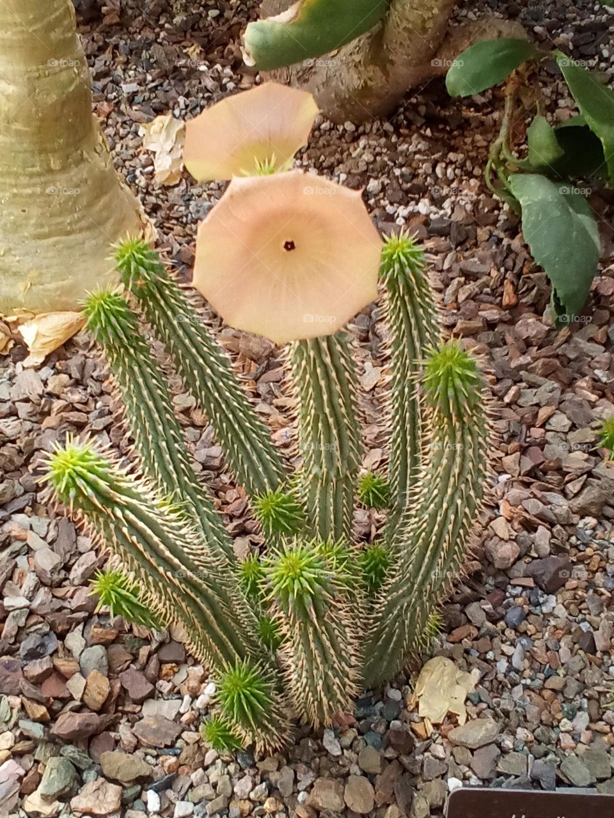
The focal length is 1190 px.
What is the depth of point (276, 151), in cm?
44.7
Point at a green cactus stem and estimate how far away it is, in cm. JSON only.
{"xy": [435, 510], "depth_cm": 51.7}
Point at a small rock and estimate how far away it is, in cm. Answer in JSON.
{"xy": [125, 767], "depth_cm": 57.7}
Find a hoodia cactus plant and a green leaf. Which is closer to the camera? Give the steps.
Hoodia cactus plant: pixel (303, 512), depth: about 56.2 cm
Green leaf: pixel (558, 236), depth: about 70.4 cm
Depths: 56.2 < 70.4
Closer: hoodia cactus plant
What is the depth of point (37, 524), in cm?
68.7
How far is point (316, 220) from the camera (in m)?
0.399
